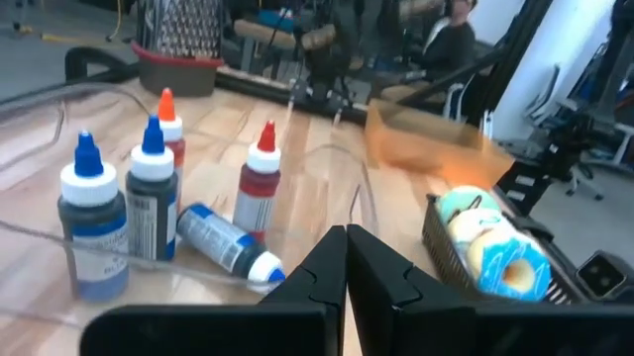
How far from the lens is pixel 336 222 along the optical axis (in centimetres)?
39.3

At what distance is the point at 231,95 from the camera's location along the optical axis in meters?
0.703

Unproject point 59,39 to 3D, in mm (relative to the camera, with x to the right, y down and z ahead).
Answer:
(-2797, -1537, 3422)

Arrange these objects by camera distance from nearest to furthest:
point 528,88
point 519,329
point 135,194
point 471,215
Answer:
point 519,329 < point 135,194 < point 471,215 < point 528,88

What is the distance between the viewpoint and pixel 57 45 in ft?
10.751

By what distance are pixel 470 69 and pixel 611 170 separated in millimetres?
4642

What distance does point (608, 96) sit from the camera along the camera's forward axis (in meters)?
0.689

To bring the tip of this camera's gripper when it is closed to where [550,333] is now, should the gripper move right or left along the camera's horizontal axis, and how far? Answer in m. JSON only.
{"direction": "right", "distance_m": 0.016}

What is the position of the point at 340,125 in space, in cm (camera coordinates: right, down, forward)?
(4.7, -12.5, 71.7)

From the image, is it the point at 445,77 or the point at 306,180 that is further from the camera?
the point at 445,77

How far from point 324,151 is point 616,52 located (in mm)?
650

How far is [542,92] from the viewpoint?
417.1 cm

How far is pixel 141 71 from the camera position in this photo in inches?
23.23

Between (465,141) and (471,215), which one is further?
(465,141)

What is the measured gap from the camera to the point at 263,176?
27.4 cm

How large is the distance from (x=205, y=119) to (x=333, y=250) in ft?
1.753

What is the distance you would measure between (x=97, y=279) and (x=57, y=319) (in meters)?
0.037

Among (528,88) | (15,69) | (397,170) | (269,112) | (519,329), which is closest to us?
(519,329)

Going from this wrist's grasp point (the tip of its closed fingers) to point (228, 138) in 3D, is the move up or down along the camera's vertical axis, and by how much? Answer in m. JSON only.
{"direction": "up", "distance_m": 0.087}

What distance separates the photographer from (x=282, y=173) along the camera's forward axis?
0.463 metres

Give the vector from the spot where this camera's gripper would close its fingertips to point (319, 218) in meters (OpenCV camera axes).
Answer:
(-0.010, 0.026, 0.285)

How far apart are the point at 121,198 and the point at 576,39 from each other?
16.980ft

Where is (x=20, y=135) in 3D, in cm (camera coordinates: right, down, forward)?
(-35.5, -5.4, 37.7)

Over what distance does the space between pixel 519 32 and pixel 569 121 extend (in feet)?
0.883

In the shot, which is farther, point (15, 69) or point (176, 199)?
point (15, 69)

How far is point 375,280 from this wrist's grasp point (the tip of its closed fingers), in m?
0.039

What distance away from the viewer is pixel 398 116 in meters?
0.713
